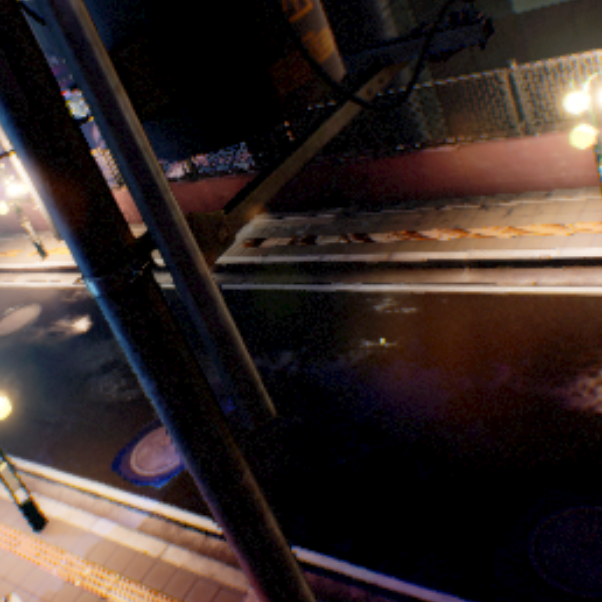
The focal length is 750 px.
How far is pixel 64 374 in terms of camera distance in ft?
46.4

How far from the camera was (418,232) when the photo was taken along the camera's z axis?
44.8ft

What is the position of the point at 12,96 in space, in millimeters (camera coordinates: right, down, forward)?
(-805, -573, 1939)

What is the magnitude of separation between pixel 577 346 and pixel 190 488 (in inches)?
209

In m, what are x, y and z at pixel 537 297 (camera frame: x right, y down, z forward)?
(3.20, -0.11, 11.33)

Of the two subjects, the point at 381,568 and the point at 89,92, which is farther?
the point at 381,568

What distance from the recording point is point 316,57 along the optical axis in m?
2.53

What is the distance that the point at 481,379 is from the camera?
10270 millimetres

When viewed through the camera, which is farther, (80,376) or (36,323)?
(36,323)

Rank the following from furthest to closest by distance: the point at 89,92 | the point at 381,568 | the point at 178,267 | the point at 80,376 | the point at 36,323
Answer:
the point at 36,323
the point at 80,376
the point at 381,568
the point at 178,267
the point at 89,92

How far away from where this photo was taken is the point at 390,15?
14897mm

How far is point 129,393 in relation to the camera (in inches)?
503

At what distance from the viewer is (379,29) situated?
1471 cm

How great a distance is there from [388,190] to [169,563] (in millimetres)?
8486

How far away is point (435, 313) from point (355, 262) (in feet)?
7.32

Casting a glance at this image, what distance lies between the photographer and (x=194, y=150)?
2.53 metres

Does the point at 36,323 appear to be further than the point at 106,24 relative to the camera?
Yes

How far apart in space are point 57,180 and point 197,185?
15.5 metres

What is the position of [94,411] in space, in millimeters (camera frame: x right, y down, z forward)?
(-3622, 1890, 12654)

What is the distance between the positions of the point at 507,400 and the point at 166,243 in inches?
321

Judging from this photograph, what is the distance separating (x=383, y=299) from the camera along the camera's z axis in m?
12.6

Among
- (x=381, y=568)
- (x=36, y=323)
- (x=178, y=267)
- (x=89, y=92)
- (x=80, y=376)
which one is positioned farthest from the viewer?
(x=36, y=323)

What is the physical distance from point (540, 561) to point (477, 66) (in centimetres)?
1955
